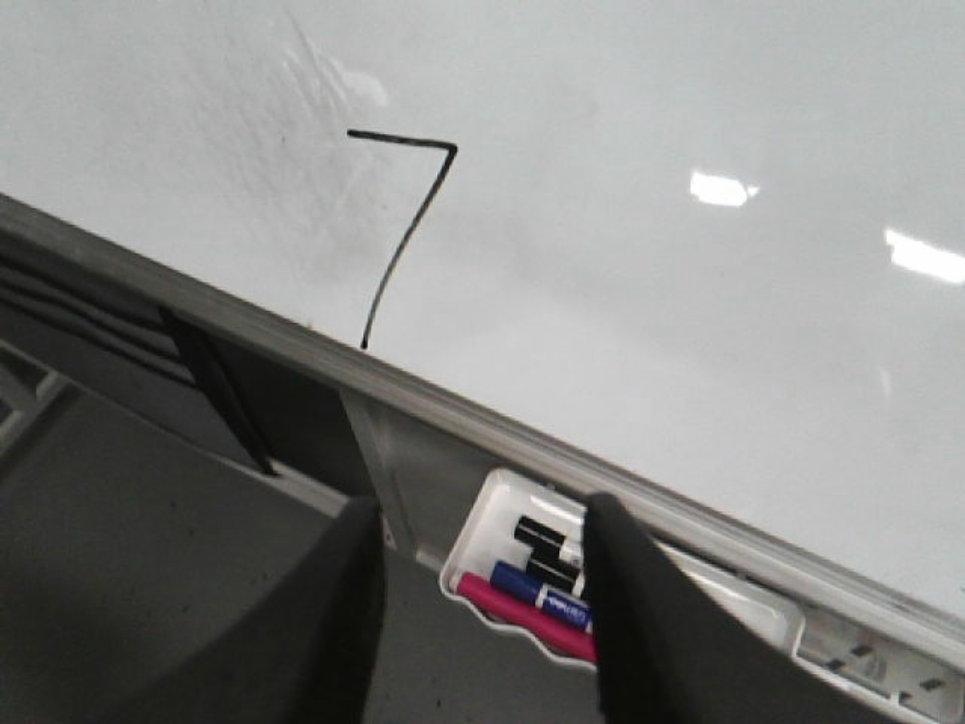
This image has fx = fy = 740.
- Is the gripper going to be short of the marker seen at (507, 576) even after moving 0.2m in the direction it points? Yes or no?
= Yes
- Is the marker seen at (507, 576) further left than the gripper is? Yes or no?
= No
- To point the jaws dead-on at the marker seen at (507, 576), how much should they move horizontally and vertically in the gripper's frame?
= Right by 0.015m, then down by 0.222m
